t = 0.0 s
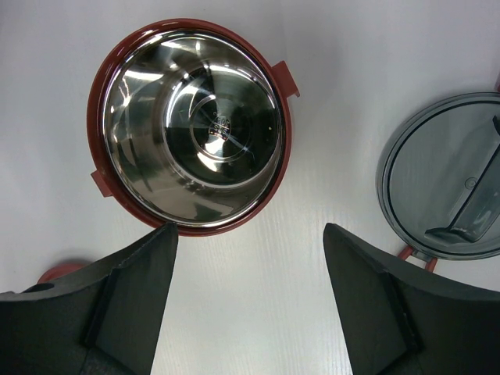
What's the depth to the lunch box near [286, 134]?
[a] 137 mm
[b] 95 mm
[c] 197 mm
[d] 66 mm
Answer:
c
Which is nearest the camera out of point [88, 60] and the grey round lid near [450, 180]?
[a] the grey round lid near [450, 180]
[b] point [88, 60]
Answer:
a
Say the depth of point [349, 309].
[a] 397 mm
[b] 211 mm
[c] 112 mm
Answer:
c
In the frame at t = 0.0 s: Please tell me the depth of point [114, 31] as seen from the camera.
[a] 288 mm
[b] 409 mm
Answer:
a
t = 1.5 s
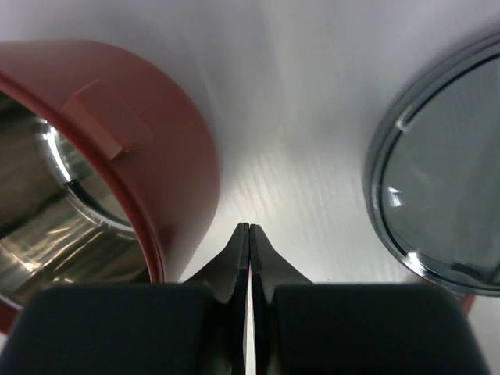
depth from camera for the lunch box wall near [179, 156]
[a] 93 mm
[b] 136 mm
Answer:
b
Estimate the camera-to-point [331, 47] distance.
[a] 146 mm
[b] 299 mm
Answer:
a
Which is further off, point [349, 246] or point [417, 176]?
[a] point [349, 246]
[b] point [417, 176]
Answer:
a
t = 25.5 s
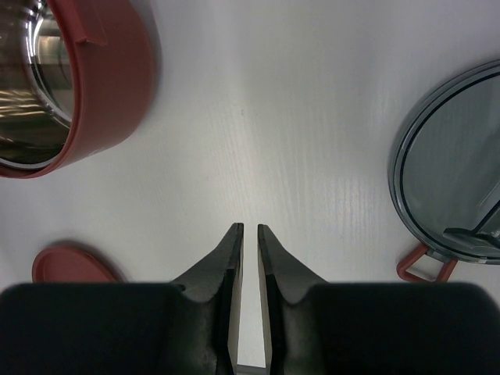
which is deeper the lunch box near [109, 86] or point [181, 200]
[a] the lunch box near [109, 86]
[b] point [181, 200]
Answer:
b
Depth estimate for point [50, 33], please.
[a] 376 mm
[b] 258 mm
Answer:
b
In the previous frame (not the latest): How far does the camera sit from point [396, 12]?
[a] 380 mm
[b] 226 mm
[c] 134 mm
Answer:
c
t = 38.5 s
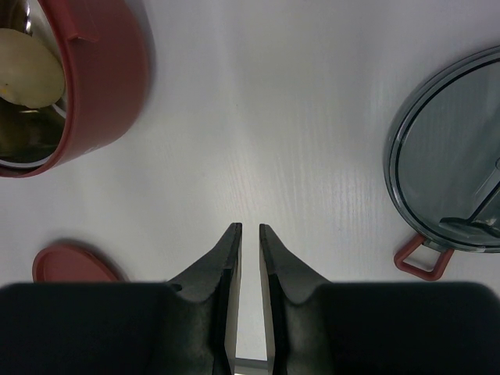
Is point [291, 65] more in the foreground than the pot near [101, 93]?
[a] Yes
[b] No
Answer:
b
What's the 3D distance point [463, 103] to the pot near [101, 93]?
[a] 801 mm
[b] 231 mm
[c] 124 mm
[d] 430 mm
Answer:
b
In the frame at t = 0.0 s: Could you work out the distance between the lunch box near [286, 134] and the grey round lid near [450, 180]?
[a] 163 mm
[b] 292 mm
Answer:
a
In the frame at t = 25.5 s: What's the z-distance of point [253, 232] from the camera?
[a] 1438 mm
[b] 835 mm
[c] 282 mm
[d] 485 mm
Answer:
c
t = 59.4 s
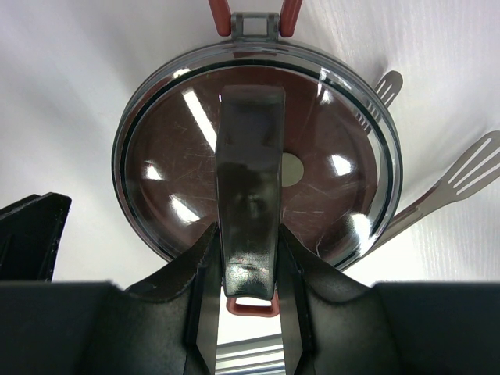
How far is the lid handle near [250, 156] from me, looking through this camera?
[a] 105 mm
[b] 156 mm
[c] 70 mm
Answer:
a
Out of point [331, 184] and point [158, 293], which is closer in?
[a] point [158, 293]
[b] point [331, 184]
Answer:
a
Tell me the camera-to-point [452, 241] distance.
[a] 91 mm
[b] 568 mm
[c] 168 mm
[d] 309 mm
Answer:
d
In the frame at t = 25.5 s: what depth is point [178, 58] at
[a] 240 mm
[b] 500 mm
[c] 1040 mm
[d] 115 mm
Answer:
a
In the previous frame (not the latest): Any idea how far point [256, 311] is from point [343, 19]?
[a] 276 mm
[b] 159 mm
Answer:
a
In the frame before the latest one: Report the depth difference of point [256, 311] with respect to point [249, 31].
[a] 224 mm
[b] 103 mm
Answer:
b
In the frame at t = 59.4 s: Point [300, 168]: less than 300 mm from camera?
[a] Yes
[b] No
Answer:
a
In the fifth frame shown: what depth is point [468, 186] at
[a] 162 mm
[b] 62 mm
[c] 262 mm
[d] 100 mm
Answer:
c
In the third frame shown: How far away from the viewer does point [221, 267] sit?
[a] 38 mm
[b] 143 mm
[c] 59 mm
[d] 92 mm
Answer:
d
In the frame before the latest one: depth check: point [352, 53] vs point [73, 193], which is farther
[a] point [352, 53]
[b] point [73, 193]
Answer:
b
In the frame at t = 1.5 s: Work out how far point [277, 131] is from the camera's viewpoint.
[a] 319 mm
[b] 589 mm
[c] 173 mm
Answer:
c
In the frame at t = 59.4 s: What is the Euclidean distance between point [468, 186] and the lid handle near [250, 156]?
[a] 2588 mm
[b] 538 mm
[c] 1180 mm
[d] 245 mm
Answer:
d
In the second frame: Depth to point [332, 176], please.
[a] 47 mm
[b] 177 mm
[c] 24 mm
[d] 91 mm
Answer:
b
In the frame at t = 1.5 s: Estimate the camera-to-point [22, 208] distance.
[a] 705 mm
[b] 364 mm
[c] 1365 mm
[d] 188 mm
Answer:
d
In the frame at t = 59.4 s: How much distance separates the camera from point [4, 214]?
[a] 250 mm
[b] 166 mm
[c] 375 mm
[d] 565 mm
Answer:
b
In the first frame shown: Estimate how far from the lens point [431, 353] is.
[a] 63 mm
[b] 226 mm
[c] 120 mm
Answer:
a
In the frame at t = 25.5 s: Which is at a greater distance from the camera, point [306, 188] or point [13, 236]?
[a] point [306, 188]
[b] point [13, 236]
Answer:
b
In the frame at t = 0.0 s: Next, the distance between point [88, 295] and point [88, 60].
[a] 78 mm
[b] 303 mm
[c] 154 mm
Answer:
b
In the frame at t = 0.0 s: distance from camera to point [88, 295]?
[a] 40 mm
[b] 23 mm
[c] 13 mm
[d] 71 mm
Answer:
d
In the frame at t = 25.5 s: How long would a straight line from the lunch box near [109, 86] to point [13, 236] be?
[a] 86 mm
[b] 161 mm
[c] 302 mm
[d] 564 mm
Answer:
c
